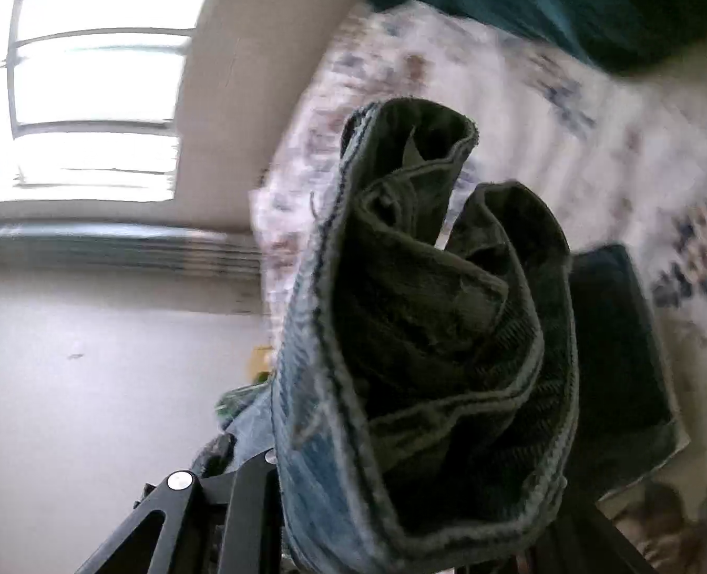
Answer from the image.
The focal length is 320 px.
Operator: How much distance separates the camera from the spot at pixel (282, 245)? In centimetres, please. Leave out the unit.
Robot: 108.4
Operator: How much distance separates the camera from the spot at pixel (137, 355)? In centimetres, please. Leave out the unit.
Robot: 162.5
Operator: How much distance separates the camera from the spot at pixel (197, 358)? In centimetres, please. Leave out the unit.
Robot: 180.3
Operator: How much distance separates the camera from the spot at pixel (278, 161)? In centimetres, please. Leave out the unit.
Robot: 126.5
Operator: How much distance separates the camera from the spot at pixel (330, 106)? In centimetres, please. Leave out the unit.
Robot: 82.3
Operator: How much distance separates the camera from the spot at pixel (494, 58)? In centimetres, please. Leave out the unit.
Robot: 33.8
